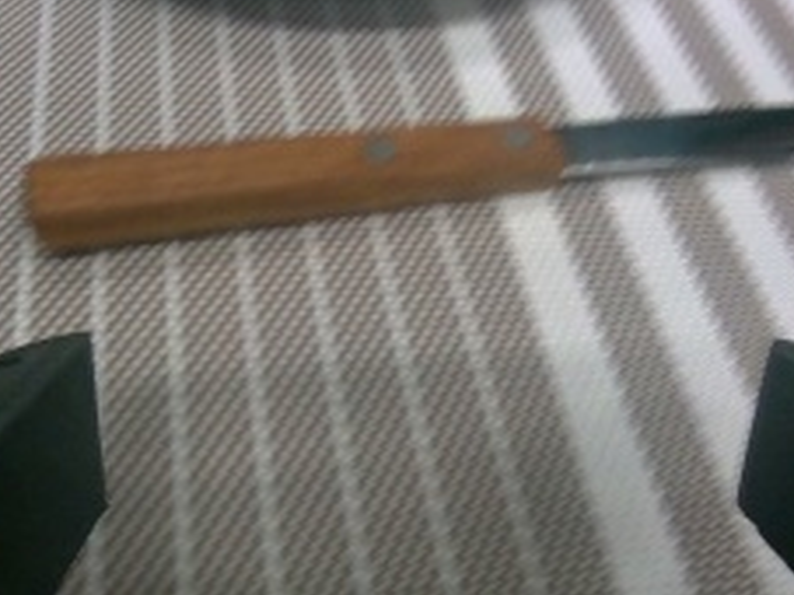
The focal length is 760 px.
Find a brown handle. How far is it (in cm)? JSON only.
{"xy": [127, 197], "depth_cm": 13.3}
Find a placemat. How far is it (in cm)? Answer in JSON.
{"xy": [428, 393], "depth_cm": 12.8}
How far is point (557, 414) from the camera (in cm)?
12.8
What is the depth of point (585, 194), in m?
0.154
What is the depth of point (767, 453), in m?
0.091
